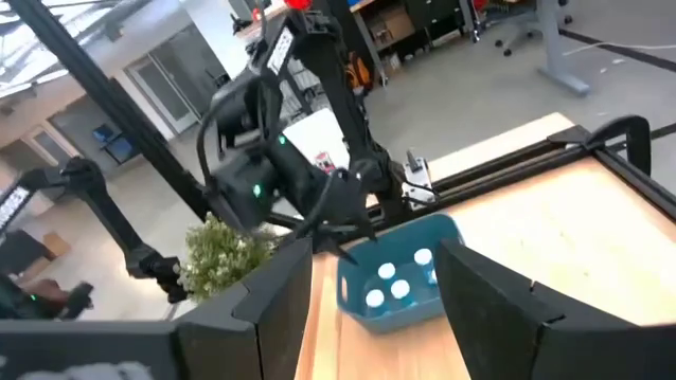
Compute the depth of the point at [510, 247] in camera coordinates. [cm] 53.2 centimeters from the camera.
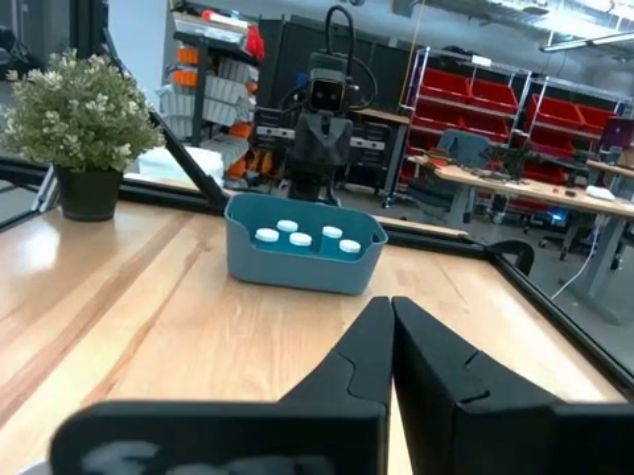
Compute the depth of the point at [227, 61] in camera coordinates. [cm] 278.6 centimeters from the camera.
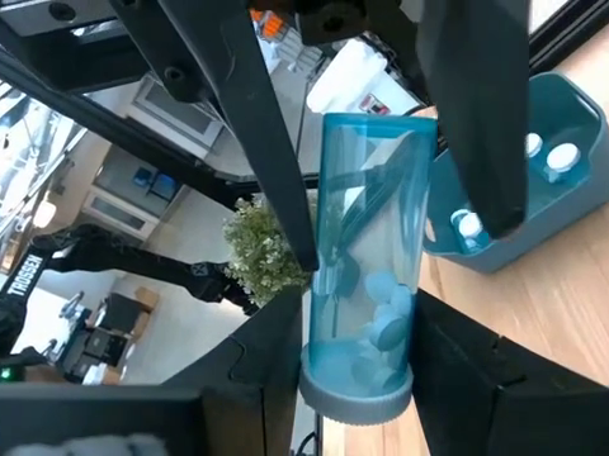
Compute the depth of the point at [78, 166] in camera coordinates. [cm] 497.2 centimeters from the camera.
